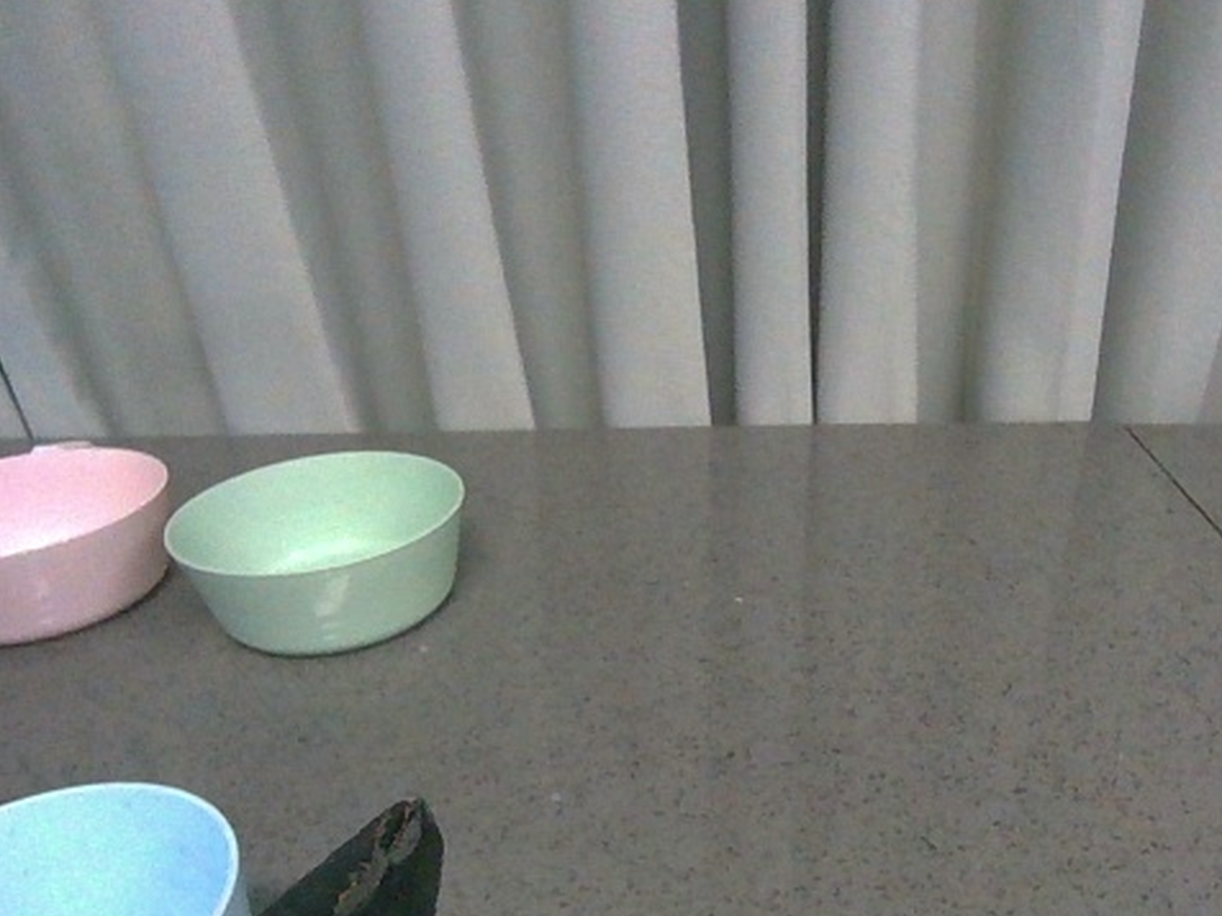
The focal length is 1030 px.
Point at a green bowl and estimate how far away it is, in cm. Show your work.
Pixel: (370, 573)
Edges: (170, 552), (458, 552)
Apparent size = 458 - 170 = 288 px
Actual size: about 11.1 cm
Distance = focal length * actual size / apparent size = 1030 * 11.1 / 288 = 39.7 cm
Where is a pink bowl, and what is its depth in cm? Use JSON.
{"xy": [80, 501], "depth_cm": 48.0}
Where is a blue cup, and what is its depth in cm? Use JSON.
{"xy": [68, 901], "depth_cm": 22.3}
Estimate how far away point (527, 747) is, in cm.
35.7
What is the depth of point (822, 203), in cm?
58.3
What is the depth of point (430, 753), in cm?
35.5
